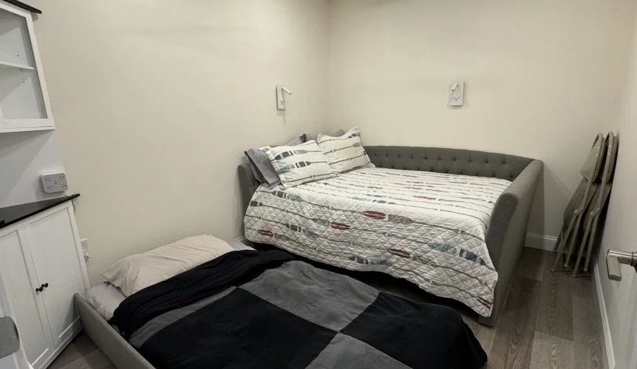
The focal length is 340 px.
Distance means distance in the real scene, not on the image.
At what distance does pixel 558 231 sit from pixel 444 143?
1.33 meters

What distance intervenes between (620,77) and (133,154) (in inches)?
145

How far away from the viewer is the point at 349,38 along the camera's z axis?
3.92 m

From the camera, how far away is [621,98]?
2406 millimetres

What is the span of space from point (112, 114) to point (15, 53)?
0.56 meters

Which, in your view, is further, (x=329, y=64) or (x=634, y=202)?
(x=329, y=64)

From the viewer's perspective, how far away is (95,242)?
226 cm

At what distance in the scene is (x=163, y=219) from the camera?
2633mm

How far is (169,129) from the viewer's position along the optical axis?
2.60m

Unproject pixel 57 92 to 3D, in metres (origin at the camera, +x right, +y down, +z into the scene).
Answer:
(-1.48, -0.52, 2.04)

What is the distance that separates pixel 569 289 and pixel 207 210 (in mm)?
2871

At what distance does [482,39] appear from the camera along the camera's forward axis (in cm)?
305

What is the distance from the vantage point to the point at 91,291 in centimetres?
207

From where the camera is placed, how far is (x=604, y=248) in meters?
2.18

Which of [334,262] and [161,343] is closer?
[161,343]

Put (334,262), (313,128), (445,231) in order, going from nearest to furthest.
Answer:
(445,231) < (334,262) < (313,128)

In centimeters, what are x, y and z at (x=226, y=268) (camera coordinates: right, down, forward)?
(-56, 52, 211)

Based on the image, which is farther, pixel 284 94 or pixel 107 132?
pixel 284 94

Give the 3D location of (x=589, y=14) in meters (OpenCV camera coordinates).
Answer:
(2.16, -1.36, 2.55)

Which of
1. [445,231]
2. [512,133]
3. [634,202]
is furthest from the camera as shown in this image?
[512,133]

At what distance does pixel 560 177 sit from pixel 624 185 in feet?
3.71

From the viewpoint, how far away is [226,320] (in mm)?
1603

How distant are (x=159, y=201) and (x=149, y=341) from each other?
50.5 inches
